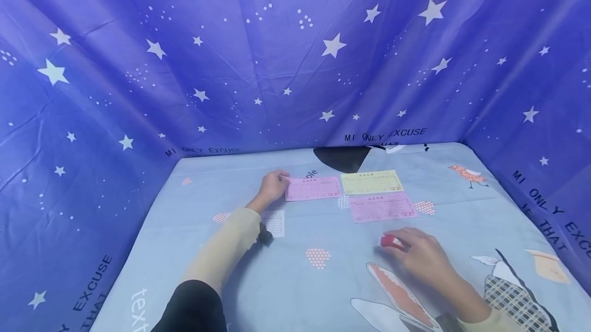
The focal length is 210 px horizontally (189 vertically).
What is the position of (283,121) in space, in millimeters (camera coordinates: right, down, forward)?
(-26, -142, 616)

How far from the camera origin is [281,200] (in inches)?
24.48

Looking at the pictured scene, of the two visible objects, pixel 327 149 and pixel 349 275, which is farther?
pixel 327 149

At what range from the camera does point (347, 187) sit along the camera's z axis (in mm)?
634

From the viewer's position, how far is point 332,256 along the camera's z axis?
1.673ft

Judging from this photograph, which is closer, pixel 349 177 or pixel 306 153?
pixel 349 177

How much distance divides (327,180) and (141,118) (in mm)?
576

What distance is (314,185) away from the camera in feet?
2.138

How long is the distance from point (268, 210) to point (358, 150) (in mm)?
372

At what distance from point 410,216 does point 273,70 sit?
1.716 feet

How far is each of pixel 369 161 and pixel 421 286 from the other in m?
0.382

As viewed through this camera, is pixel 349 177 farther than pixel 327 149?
No

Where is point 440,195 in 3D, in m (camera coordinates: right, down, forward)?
(0.400, 0.089, 0.583)

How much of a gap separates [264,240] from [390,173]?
42.6 cm

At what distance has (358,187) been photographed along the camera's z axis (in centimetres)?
62.9

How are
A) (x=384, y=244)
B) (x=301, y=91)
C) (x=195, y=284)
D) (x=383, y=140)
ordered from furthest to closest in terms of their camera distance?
1. (x=383, y=140)
2. (x=301, y=91)
3. (x=384, y=244)
4. (x=195, y=284)

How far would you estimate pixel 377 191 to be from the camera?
0.615 m

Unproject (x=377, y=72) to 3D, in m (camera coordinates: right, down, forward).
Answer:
(0.217, -0.267, 0.552)

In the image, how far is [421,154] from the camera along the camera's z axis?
2.259ft

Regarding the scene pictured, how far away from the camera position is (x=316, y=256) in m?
0.513

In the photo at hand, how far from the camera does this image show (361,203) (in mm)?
599

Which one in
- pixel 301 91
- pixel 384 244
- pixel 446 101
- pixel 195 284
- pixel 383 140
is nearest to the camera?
pixel 195 284

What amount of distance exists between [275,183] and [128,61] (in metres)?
0.464
